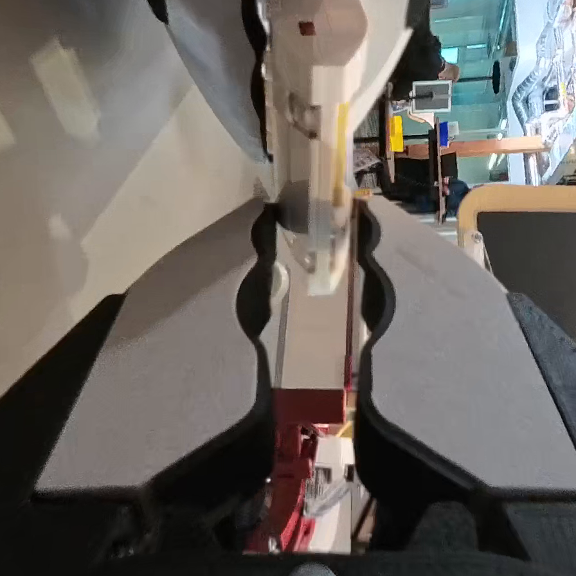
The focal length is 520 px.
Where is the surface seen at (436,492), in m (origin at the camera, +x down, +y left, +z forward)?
(0.026, -0.020, 0.068)

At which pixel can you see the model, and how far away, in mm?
(309,329), 273 mm

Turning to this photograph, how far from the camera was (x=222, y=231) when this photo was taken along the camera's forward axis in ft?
0.370

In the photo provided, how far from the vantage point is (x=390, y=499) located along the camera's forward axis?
77mm

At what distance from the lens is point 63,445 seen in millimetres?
73

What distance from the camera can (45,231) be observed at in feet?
0.468

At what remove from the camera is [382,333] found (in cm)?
8.6

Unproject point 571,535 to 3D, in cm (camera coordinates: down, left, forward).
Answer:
(2.7, -3.3, 6.0)

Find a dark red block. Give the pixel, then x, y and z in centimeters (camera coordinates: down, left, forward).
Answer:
(309, 403), at (5.4, -1.2, 26.1)

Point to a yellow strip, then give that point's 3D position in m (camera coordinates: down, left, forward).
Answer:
[341, 149], at (-0.031, -0.012, 0.110)

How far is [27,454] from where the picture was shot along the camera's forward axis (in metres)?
0.072

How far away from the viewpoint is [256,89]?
0.151 m

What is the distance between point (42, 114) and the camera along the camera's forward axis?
0.139m
